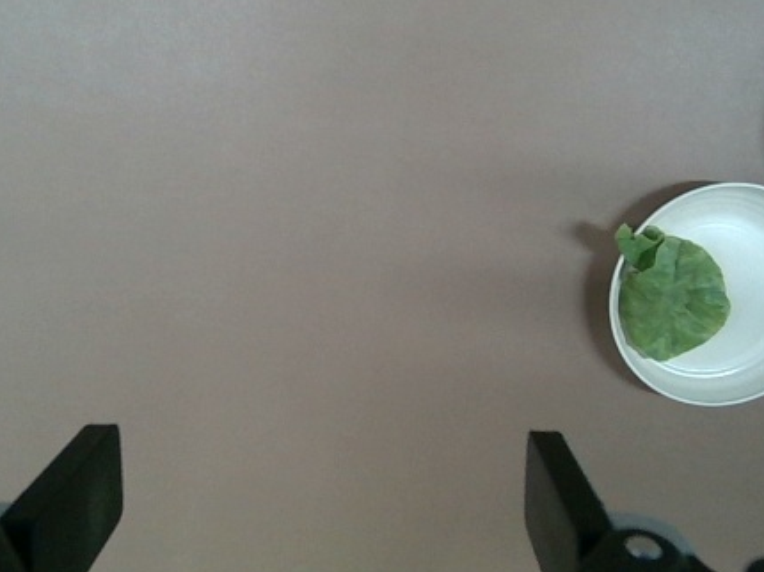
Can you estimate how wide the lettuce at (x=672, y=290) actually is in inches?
3.6 inches

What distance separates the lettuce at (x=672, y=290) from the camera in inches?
22.7 inches

